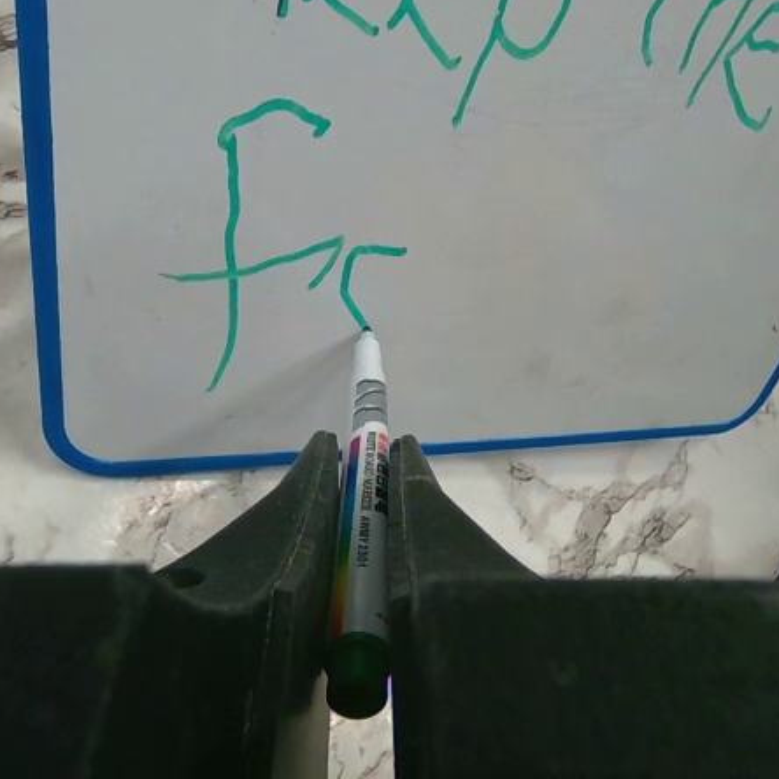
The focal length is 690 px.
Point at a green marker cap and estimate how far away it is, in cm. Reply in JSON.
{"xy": [355, 665], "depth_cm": 8.8}
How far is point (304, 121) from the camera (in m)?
0.171
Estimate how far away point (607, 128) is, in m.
0.203
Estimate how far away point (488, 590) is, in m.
0.035
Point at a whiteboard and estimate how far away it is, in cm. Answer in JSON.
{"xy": [536, 157], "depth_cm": 20.0}
